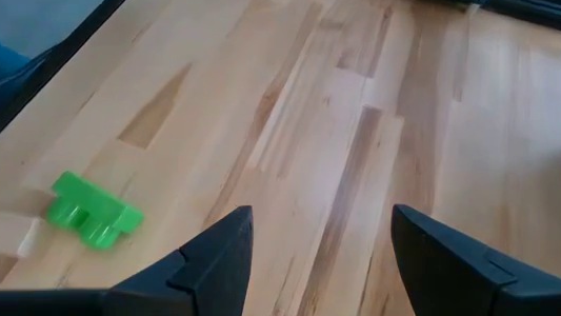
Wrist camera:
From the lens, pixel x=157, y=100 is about 0.354 metres away.
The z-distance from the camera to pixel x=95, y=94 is 0.355 metres.
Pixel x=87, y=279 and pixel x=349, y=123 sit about 0.271 metres from each other.
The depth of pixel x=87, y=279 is 0.268 metres.
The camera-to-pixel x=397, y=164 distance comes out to 0.330 metres.
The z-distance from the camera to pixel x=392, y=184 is 0.320 metres.
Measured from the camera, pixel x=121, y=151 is 0.324 metres away.
